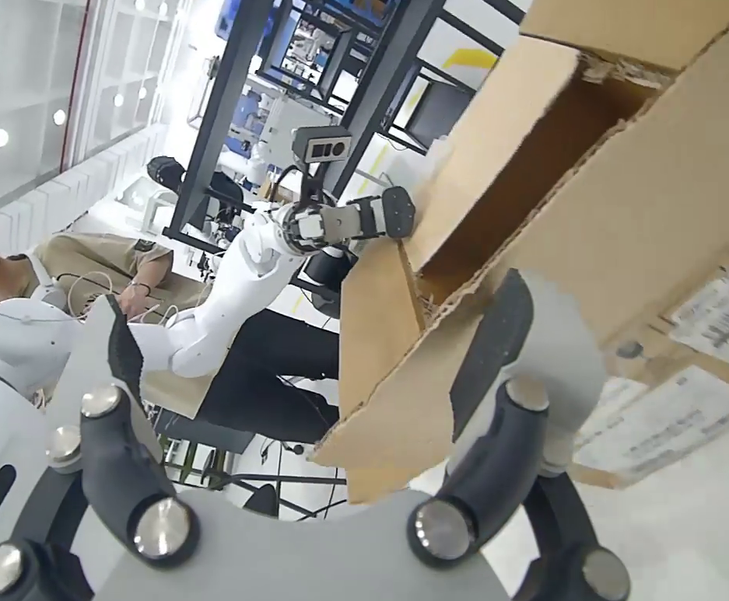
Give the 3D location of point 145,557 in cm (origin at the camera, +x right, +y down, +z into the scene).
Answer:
(-3.2, 3.8, 5.5)

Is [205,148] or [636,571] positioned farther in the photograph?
[205,148]

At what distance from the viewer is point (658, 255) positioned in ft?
0.543

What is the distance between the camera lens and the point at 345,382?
42.6 cm

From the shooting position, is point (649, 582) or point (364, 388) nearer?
point (649, 582)

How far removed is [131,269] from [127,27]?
5.092m

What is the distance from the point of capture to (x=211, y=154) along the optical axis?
84.8 cm

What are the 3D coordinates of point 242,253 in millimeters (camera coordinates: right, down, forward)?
(-199, -69, 585)

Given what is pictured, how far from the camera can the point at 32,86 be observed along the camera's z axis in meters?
3.695

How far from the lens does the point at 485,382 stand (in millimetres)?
83

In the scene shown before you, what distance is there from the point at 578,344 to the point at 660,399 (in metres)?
0.207

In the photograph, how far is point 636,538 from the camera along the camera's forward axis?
0.296m

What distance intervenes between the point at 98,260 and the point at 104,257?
1.9 centimetres

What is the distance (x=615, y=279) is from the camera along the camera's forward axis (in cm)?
17.3

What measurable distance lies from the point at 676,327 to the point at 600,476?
0.510 ft

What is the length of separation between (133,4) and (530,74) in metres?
5.779

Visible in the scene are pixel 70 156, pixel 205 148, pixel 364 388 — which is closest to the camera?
pixel 364 388

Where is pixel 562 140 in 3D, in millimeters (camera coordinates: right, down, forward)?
(215, -171, 408)

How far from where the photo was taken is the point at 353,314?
1.529 feet

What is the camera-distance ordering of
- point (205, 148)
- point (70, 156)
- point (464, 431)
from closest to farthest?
point (464, 431) < point (205, 148) < point (70, 156)

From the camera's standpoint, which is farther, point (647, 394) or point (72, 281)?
point (72, 281)

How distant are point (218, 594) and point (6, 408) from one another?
0.510 m

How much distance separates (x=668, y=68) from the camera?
0.190m
